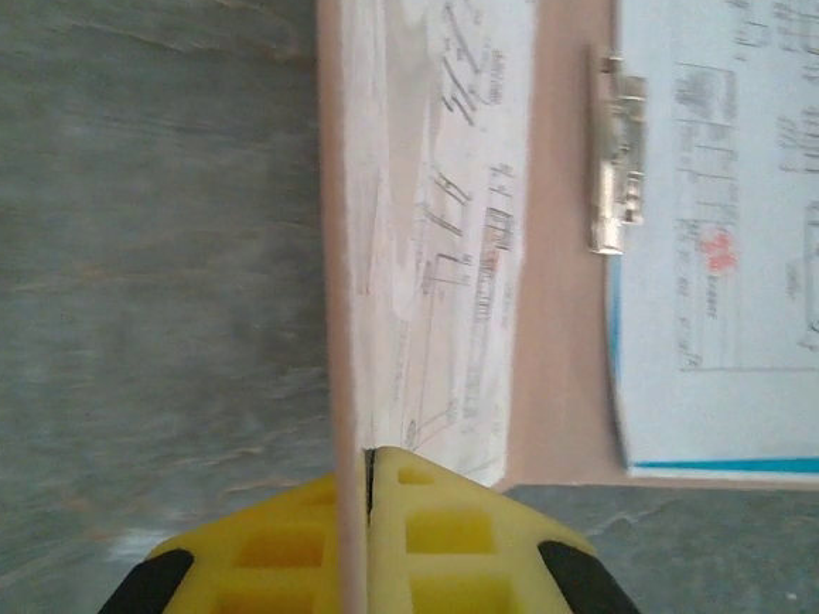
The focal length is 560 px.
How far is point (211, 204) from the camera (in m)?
0.229
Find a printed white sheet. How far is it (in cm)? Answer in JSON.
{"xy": [444, 205], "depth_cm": 23.3}
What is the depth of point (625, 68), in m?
0.261
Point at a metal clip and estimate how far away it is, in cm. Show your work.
Location: (617, 152)
Edges: (616, 55), (616, 255)
Span in the image = 255 - 55 = 200 px
Physical span ≈ 9.5 cm
Distance from the camera = focal length · physical span / span in the image = 560 · 9.5 / 200 = 26.6 cm
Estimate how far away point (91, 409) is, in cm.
21.7
